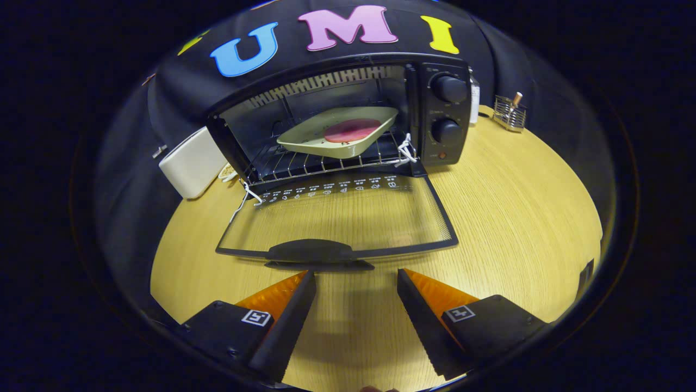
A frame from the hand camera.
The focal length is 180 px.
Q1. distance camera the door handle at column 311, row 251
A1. 13.9 centimetres

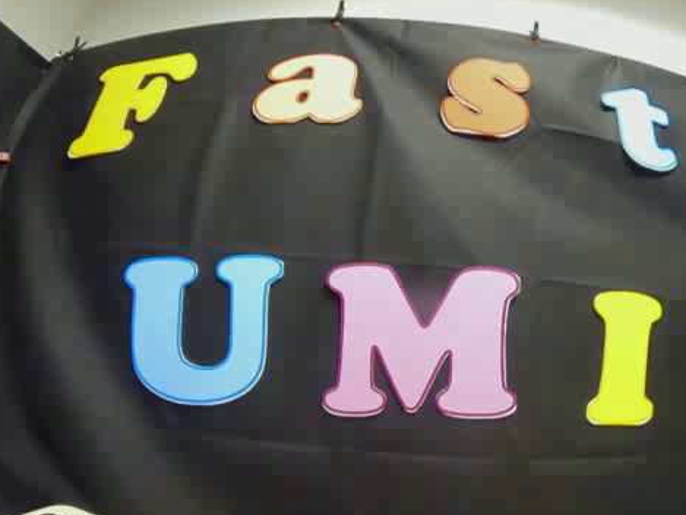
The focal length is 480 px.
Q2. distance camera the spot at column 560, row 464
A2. 74.2 centimetres

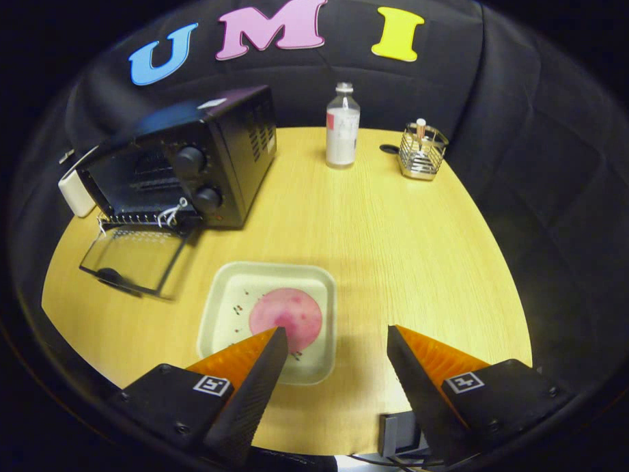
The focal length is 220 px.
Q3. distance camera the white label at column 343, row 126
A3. 36.0 centimetres

